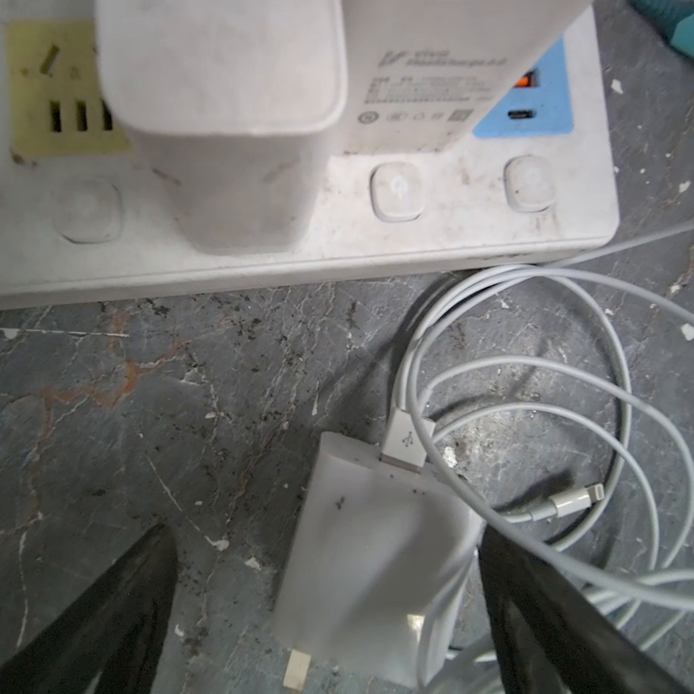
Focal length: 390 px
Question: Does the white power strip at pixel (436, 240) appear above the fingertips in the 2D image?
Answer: yes

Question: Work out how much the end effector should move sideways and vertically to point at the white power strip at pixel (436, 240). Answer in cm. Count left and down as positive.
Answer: -3.2, -5.8

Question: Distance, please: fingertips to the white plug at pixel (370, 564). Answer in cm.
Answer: 2.1

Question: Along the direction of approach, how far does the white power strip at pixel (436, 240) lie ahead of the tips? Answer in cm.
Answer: 5.1

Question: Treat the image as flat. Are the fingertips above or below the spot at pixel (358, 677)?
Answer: above

